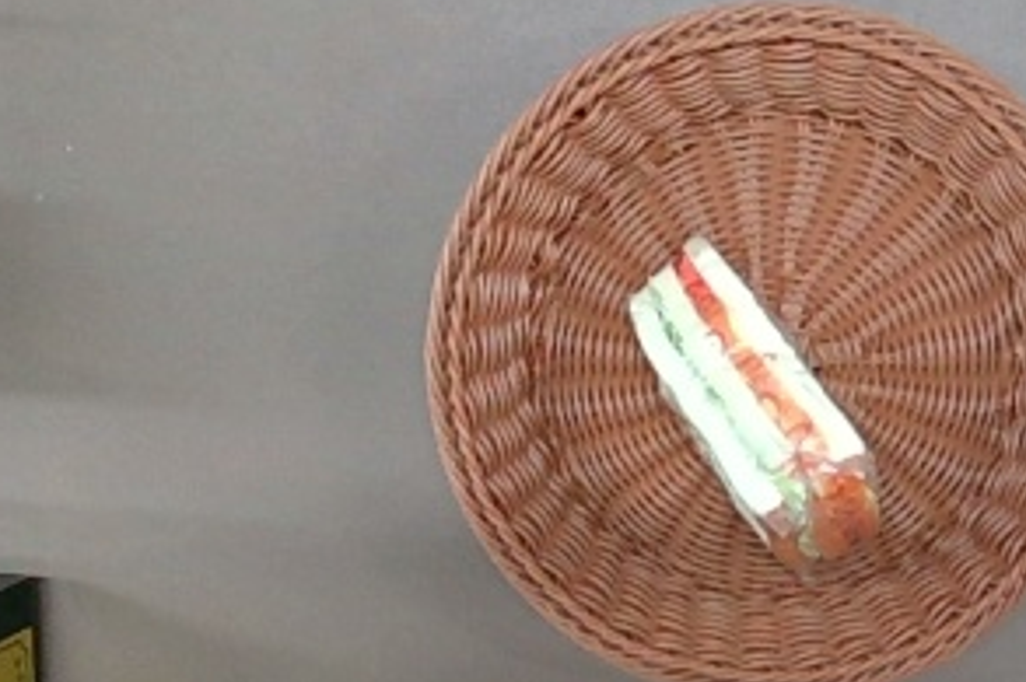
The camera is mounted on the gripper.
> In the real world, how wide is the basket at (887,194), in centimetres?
29.0
